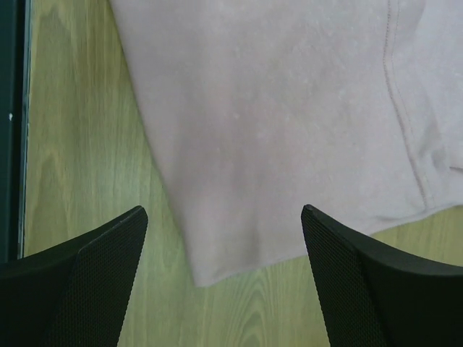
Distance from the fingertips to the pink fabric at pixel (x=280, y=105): 4.6 inches.
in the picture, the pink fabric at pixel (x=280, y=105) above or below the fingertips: Above.
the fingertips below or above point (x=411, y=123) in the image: Below.
